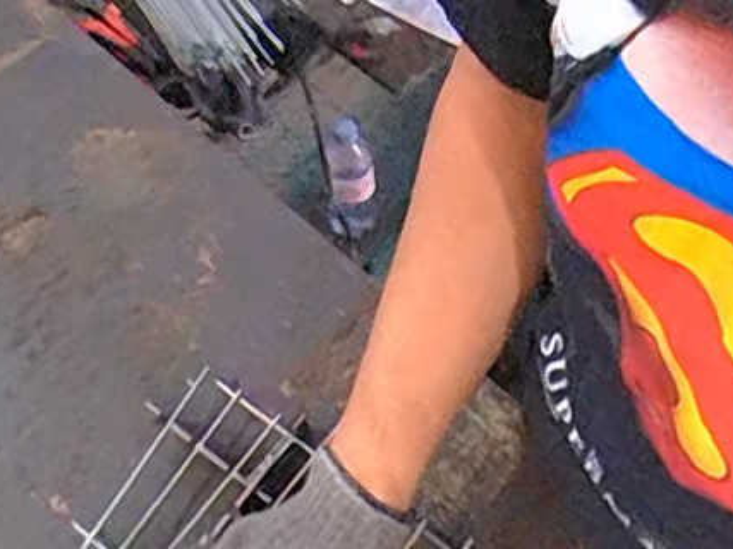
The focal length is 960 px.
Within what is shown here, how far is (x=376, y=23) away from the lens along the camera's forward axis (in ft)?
4.566

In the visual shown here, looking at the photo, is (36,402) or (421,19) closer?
(36,402)

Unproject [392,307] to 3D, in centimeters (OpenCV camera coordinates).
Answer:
(1.3, 1.7, 49.8)

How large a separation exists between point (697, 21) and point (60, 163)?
564 millimetres

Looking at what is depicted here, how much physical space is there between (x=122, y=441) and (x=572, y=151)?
0.385 m

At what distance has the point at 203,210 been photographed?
683mm

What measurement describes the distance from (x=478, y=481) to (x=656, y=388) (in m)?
0.225

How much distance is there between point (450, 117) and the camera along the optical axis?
482mm

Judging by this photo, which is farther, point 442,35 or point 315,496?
point 442,35

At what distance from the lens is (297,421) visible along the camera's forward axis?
0.583 meters

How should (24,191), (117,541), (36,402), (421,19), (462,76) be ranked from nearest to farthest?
(462,76), (117,541), (36,402), (24,191), (421,19)

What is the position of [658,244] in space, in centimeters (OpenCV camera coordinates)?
(9.8, -1.0, 32.2)

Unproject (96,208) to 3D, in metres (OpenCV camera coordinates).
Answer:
(-0.195, -0.048, 0.697)

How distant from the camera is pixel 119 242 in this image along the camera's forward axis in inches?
26.83

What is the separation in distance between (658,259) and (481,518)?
10.57 inches

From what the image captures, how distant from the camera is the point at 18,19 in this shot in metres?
0.797

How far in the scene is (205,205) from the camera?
685mm

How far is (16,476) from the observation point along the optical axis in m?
0.597

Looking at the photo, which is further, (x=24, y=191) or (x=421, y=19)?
(x=421, y=19)

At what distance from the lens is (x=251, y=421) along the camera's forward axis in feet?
1.957

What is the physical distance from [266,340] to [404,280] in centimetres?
16.2

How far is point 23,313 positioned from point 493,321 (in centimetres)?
34.2

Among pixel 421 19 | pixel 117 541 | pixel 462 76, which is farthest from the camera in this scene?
pixel 421 19
